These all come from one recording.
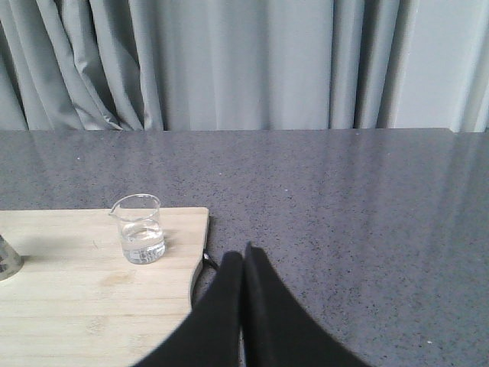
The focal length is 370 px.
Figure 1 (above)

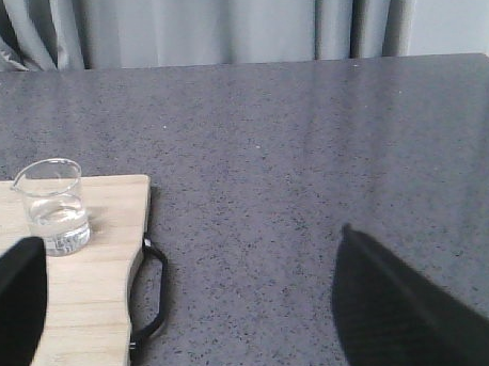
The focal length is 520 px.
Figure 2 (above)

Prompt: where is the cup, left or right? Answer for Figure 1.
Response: Left.

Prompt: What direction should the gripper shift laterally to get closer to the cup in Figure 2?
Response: Left.

